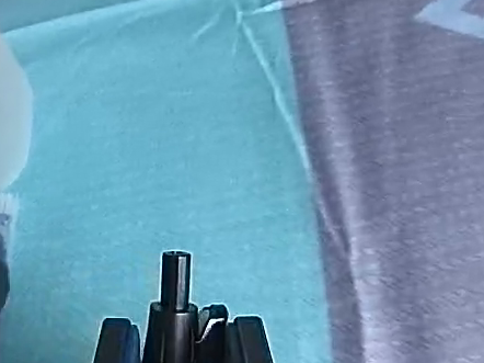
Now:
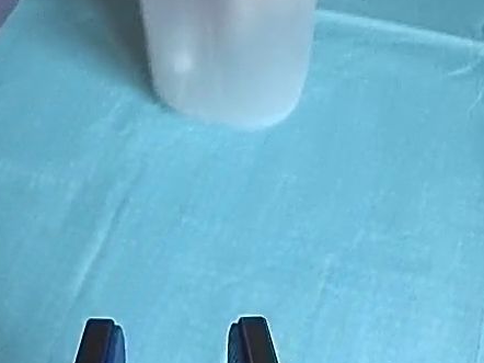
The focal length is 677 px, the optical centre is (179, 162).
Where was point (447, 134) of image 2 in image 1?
[204, 114]
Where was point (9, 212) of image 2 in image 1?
out of view
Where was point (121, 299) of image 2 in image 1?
out of view
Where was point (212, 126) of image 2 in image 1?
out of view
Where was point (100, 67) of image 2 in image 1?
out of view
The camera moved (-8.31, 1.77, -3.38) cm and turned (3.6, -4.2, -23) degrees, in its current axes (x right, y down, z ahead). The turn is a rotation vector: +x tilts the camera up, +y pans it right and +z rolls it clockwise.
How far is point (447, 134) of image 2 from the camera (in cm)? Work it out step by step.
Match in image 1: (204, 114)
Lens distortion: too large to triangulate
Depth by eye ≈ 26.6 cm
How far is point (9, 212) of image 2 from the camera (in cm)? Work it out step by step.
Match in image 1: out of view, so can't triangulate
Depth by eye ≈ 25.6 cm
